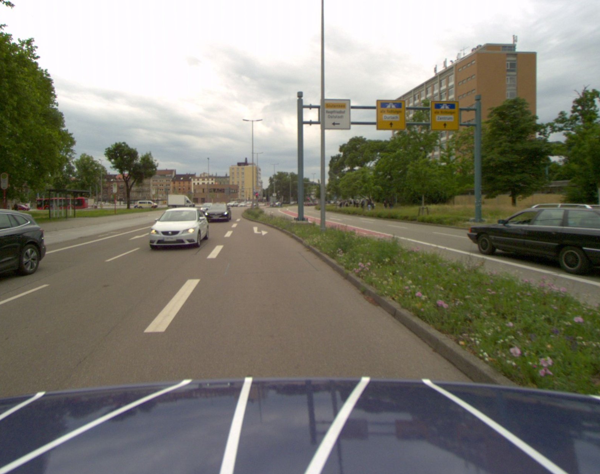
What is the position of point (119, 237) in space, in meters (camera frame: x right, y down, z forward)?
(-9.74, 0.05, 17.35)

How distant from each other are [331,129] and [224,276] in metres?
14.2

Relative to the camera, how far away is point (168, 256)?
10.8 m

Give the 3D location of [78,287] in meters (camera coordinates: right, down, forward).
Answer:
(-4.78, 1.10, 6.91)

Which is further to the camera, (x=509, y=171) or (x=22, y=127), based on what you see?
(x=509, y=171)

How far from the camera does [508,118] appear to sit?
35.3 m

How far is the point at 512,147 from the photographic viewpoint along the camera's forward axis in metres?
35.2

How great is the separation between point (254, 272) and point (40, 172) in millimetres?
42274

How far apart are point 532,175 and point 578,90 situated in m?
8.30

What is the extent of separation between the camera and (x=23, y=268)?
732cm

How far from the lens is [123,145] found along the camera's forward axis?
49719 mm

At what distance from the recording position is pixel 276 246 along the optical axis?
1287 cm

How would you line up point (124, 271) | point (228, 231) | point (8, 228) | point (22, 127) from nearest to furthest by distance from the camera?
point (8, 228) < point (124, 271) < point (228, 231) < point (22, 127)

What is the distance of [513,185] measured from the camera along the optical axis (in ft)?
115

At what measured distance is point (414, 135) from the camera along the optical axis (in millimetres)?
51740

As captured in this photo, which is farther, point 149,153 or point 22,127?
point 149,153

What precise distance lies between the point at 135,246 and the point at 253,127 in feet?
111

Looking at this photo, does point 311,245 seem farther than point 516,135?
No

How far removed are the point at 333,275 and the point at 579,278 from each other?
5.30 m

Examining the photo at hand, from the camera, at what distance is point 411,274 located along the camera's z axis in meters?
6.40

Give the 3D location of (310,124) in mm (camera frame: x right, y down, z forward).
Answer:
(457, -6421, 19625)

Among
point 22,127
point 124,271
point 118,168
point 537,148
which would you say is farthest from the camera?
point 118,168

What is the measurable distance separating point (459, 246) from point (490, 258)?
9.72 ft
